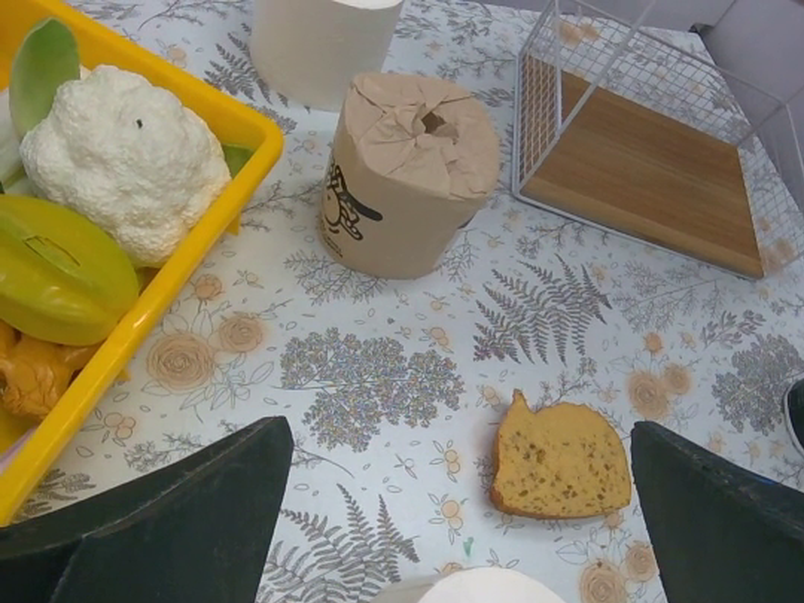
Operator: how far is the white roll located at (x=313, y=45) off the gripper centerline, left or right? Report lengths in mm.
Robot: 114 mm left
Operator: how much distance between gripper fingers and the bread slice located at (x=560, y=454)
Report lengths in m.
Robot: around 0.281 m
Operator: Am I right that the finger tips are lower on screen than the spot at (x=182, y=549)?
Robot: no
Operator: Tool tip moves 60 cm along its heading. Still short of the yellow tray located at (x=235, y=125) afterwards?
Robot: no
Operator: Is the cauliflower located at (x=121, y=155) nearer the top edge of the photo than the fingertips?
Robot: yes
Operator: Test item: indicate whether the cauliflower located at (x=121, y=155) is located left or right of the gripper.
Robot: left
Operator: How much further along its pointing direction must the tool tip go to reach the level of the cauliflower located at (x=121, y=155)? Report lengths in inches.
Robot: around 7.9 in
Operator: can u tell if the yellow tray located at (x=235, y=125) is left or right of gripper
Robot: left
